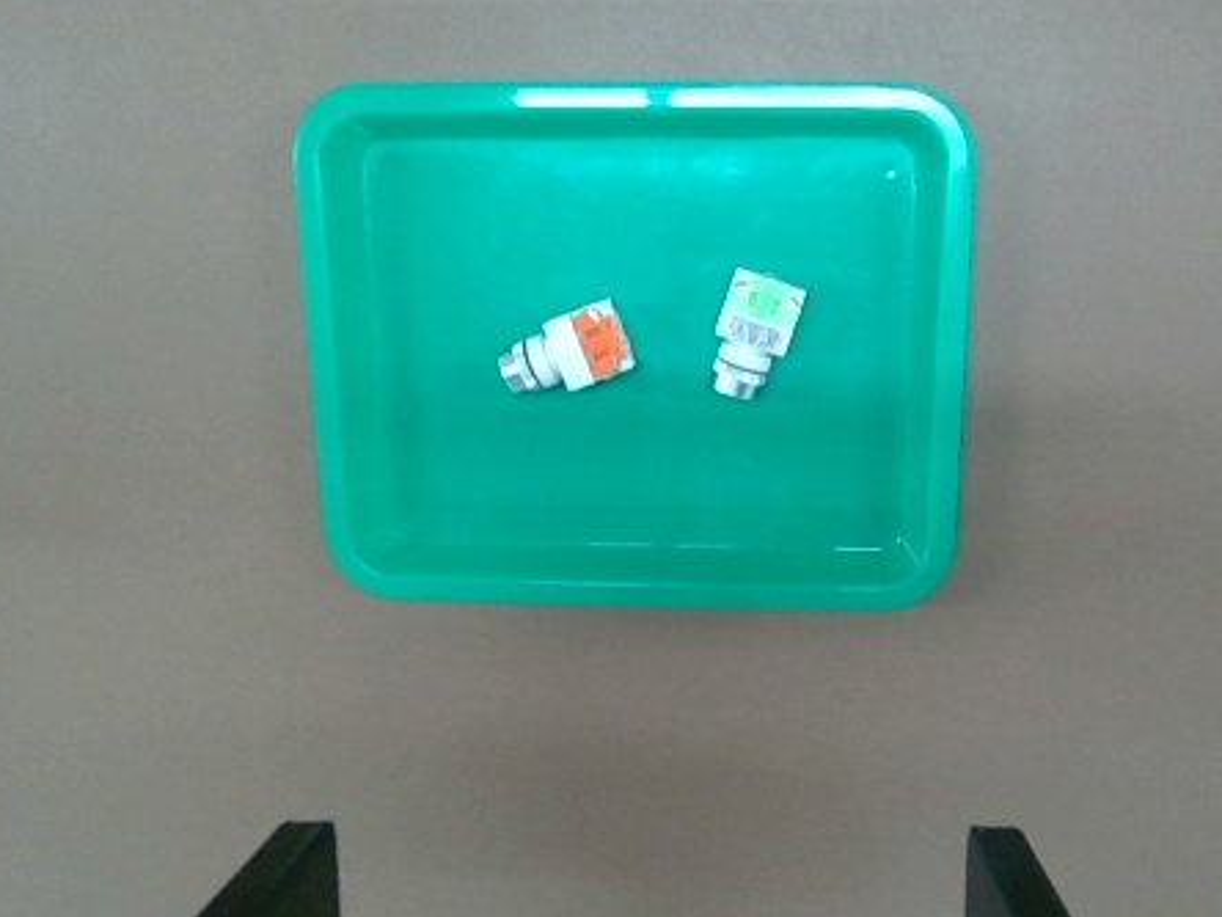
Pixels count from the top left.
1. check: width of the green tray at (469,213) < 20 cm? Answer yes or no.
No
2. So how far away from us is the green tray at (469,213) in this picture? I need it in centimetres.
Close to 55.3 cm.
